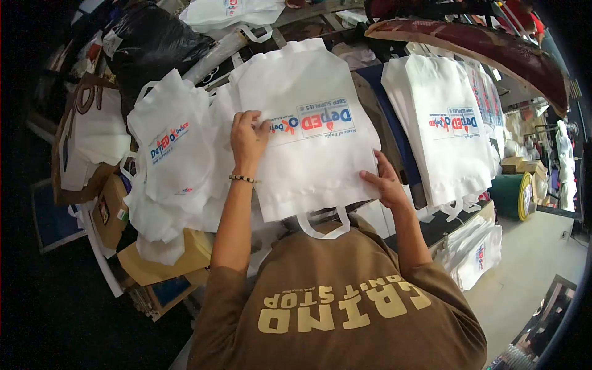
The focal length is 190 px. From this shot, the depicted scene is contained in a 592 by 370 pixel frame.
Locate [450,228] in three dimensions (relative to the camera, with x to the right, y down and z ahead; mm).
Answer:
(956, 285, 966)

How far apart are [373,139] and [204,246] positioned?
0.597 metres

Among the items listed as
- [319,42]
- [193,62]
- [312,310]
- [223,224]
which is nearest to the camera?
[312,310]

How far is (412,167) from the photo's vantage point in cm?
45.8

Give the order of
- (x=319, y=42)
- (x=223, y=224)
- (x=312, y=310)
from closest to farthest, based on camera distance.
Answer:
(x=312, y=310) < (x=223, y=224) < (x=319, y=42)

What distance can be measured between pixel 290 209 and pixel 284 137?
173mm

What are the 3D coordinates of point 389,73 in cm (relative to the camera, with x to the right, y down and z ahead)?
(21.2, -28.7, 39.1)

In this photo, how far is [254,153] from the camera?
0.380 m

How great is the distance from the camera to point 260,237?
0.598 metres

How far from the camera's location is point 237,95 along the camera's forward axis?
17.73 inches

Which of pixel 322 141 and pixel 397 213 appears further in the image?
pixel 322 141

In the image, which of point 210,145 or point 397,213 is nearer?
point 397,213

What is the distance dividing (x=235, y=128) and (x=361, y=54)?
484mm

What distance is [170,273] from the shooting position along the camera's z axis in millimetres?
516

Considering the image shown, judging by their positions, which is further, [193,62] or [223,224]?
[193,62]

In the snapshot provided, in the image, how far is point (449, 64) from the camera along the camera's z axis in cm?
37.1

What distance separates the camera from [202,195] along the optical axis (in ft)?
1.635

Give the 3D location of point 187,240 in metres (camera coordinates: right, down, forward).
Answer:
(-0.377, 0.173, 0.499)

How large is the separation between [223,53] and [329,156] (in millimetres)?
542

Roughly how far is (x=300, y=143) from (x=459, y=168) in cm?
43.6

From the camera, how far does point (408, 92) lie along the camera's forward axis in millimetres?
395

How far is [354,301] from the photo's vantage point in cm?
22.3

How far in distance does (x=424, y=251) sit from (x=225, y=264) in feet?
1.456
